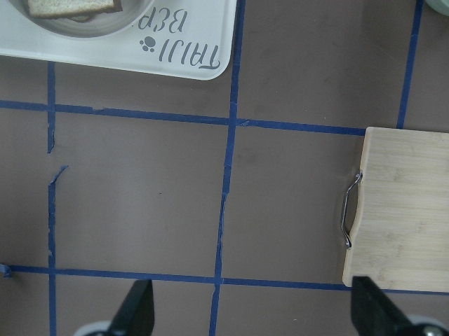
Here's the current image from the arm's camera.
Operator: Check the distance from my fingertips to the plate located at (105, 24).
a) 81.1cm
b) 39.4cm
Robot: b)
Operator: Measure how far the bread located at (81, 10) is from the gripper's fingertips.
a) 9.2cm
b) 18.7cm
c) 38.0cm
Robot: c)
